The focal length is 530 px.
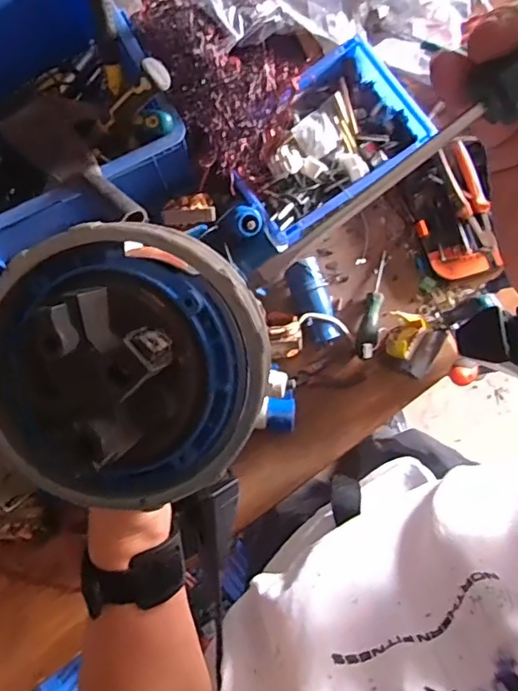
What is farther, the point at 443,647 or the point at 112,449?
the point at 443,647

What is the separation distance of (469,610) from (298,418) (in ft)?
1.845

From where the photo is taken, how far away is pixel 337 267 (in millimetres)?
884

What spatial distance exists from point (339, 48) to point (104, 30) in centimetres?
36.4

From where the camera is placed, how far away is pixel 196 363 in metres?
0.195

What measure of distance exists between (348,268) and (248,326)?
708 millimetres

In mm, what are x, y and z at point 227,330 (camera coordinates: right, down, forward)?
(-12, -6, 197)

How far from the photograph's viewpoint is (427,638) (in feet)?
1.118

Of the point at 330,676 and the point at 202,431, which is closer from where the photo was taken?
the point at 202,431

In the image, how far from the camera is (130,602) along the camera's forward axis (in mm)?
309

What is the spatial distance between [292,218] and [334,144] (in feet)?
0.476

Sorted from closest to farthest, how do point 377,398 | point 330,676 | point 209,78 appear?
point 330,676, point 209,78, point 377,398

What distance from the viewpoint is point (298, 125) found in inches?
32.41

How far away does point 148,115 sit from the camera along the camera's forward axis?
700 millimetres

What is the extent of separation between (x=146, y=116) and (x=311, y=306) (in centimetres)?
36.8

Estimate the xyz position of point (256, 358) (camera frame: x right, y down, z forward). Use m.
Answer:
(-0.001, 0.004, 0.201)

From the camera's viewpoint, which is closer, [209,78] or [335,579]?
[335,579]

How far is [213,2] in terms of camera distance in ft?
2.503

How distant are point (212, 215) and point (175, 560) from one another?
0.590 metres

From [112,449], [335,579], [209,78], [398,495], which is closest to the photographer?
[112,449]

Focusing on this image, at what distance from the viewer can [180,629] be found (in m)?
0.344

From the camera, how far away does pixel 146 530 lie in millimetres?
303

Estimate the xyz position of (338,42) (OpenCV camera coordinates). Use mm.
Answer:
(136, -518, 860)
